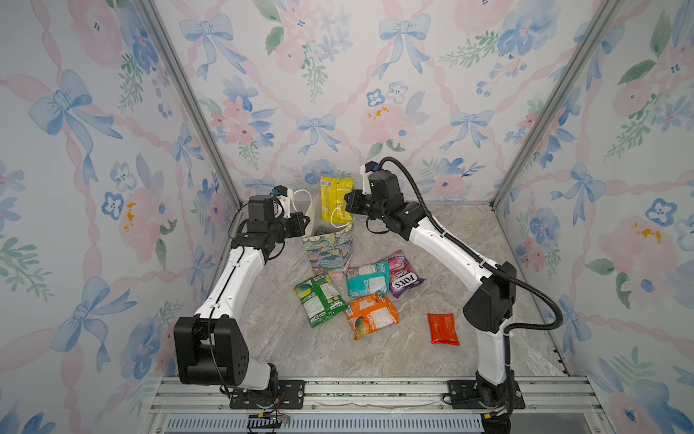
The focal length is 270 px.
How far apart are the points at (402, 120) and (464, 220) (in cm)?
50.9
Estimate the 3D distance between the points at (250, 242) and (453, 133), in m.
0.833
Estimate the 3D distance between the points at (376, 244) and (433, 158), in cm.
42.0
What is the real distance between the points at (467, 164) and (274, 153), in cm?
78.8
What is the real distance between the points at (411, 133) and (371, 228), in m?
0.401
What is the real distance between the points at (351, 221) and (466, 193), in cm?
68.1
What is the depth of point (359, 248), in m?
1.078
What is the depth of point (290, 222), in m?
0.736
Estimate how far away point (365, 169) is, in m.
0.749
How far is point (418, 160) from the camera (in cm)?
110.5
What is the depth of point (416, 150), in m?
1.070
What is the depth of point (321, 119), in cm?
97.4
